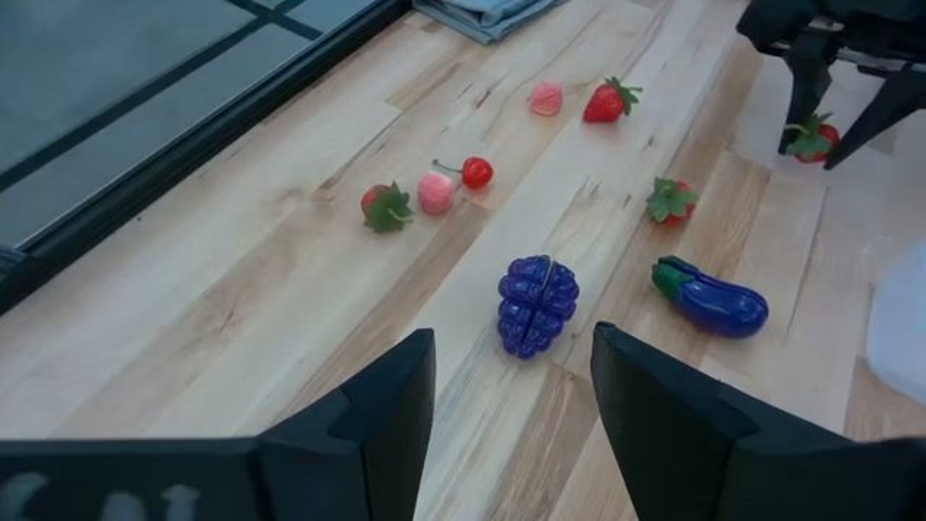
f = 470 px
Which of the two gets the larger horizontal pixel coordinate, the eggplant or the cherry at (475, 172)?
Options: the eggplant | the cherry
Answer: the eggplant
If I push the eggplant from its right side, will it move toward the centre or away from the centre of the photo?
Options: toward the centre | away from the centre
Answer: toward the centre
In a Cartesian frame with y pointing up over the image, would subtracting the y of the eggplant from the y of the cherry at (475, 172) give a positive or negative number?
Options: positive | negative
Answer: positive
